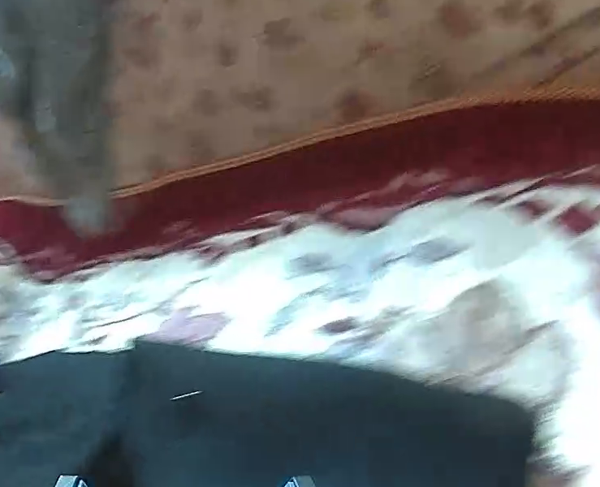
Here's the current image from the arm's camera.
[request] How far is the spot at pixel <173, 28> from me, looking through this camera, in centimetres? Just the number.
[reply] 48.9
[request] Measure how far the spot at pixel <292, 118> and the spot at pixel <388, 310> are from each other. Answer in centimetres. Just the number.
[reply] 26.1
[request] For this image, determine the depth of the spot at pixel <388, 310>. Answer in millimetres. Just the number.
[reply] 239
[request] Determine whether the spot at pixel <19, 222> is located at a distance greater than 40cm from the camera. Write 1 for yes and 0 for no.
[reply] 1
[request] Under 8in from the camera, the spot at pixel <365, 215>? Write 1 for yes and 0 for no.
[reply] 0
